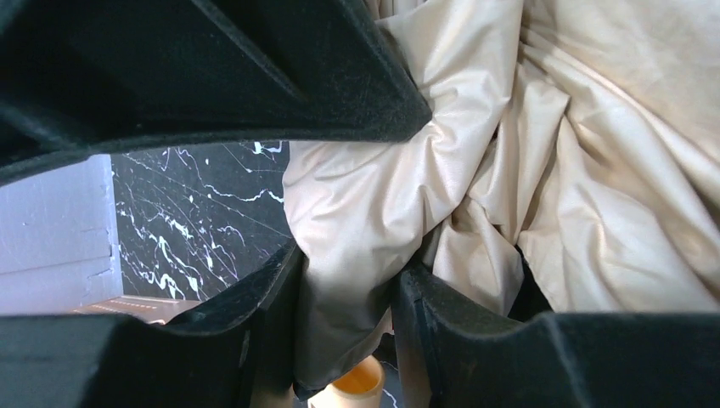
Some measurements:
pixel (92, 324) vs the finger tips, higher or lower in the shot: lower
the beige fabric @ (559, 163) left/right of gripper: right
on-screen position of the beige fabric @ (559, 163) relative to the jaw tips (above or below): above
